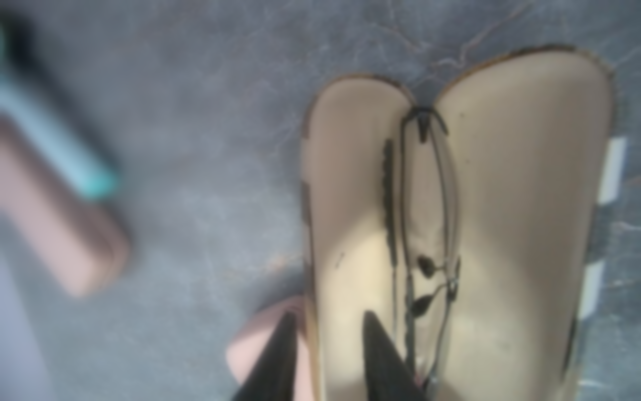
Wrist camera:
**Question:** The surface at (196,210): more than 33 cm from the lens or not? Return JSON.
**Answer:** {"result": false}

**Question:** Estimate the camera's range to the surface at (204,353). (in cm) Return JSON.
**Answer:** {"result_cm": 20.8}

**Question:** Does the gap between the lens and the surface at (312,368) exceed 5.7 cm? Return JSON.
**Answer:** {"result": true}

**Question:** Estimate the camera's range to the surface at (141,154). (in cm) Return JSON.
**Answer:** {"result_cm": 17.9}

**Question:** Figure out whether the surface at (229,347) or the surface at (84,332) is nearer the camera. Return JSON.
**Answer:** {"result": "surface at (229,347)"}

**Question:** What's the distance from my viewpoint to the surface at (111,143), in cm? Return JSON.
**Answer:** {"result_cm": 18.8}

